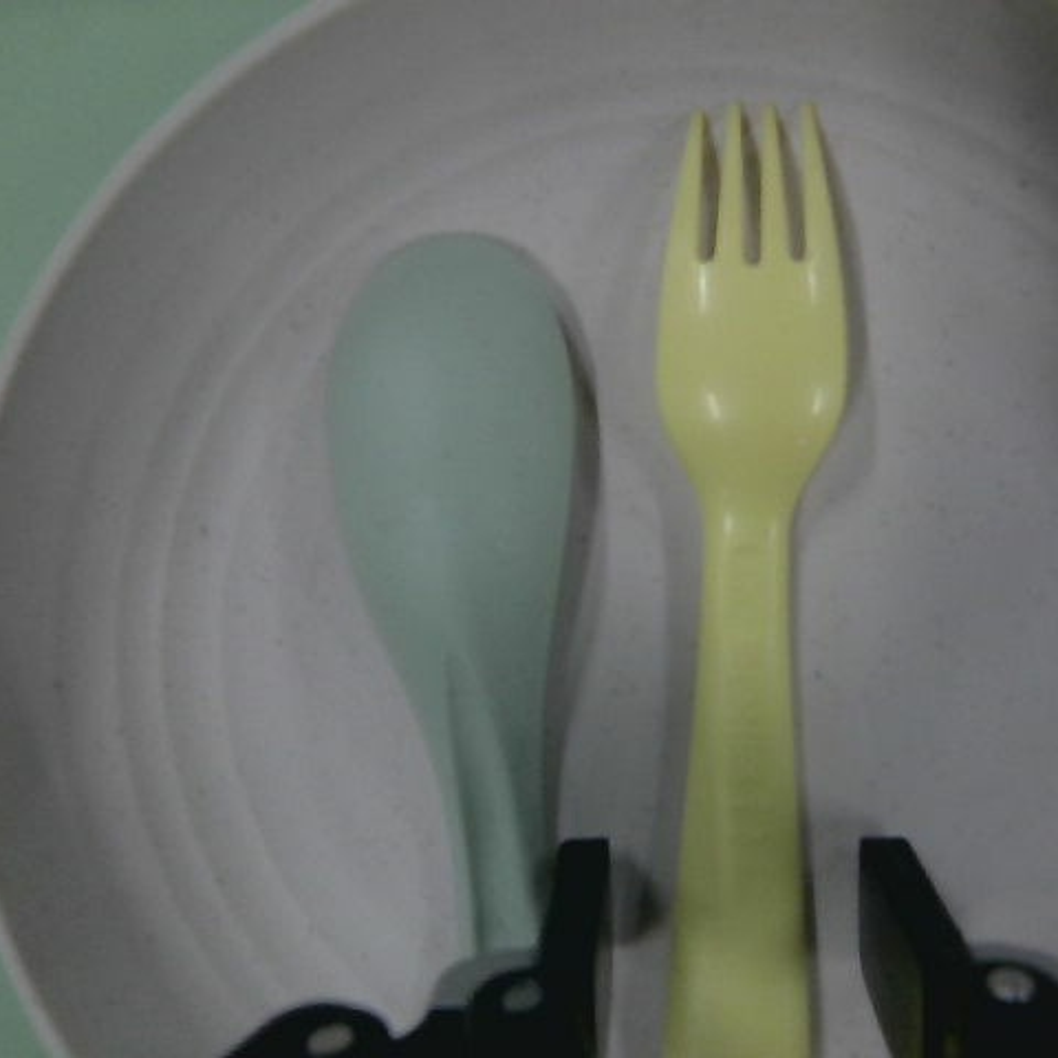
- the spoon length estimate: 9.2 cm
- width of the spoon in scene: 3.0 cm
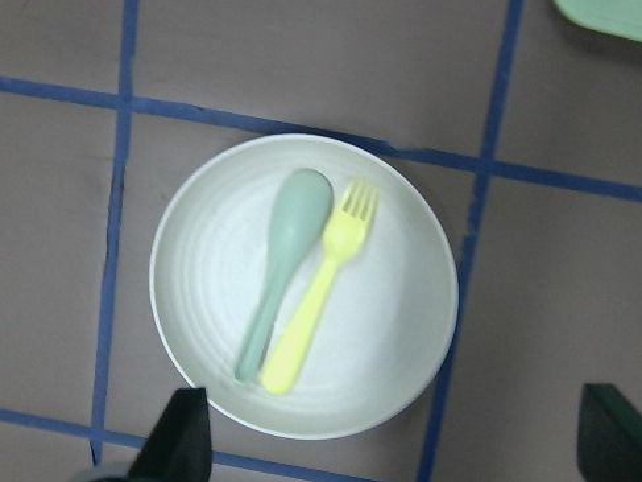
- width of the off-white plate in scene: 19.9 cm
